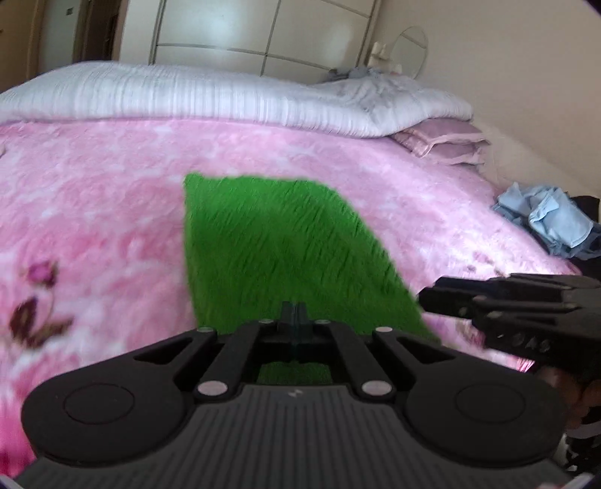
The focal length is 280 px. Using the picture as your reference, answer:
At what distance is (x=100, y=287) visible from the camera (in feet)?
0.623

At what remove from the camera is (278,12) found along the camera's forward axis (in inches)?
60.47

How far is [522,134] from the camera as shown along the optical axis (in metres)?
0.971

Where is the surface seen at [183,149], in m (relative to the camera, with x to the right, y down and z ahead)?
(-0.214, -0.184, 0.491)

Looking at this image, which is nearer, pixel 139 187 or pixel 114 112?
pixel 139 187

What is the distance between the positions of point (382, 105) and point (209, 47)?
1420 mm

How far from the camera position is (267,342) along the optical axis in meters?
0.097

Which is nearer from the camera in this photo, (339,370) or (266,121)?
(339,370)

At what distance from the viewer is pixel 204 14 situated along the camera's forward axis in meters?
1.369

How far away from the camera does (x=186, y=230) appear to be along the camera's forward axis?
27.1cm

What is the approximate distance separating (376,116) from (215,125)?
0.553 metres

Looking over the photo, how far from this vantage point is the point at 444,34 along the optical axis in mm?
1238

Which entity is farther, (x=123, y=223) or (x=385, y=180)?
(x=385, y=180)

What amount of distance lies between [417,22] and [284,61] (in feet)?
3.455

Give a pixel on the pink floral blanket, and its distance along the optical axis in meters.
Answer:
(94,226), 0.251 meters

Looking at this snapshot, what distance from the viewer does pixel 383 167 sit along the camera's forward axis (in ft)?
2.282

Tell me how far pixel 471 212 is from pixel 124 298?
2.398ft

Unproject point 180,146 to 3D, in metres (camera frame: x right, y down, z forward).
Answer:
(-0.228, -0.196, 0.504)

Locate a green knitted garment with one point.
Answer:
[286,252]
